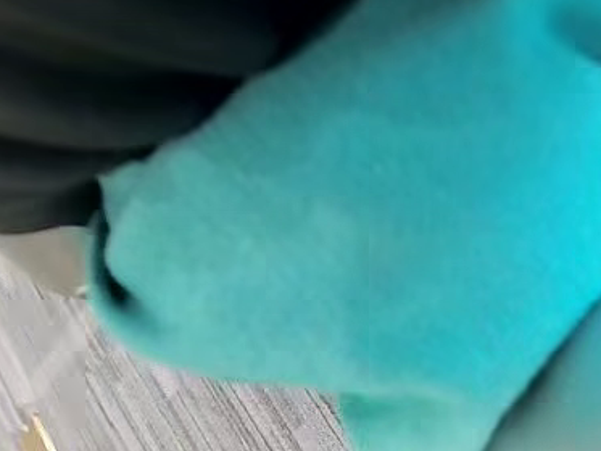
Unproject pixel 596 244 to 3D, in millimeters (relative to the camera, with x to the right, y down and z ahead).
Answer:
(41, 2, 63)

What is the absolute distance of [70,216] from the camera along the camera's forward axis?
0.271ft

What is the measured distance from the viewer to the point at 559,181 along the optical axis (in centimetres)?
6.2

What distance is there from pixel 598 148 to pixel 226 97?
49mm

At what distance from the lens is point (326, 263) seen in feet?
0.225

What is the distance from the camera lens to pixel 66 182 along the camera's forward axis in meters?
0.074

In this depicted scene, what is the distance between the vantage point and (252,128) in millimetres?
69

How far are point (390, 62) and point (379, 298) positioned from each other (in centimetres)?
3.1

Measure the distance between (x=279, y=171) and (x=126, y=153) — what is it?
22mm

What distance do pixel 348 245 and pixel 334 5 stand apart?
0.030 meters

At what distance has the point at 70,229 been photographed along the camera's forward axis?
89mm

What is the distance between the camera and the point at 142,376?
0.800 m

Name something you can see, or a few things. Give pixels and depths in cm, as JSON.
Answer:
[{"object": "teal cloth", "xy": [402, 226], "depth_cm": 6.6}]

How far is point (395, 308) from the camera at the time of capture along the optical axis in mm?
67

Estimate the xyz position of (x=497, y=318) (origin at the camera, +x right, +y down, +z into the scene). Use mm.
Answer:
(28, 13, 65)
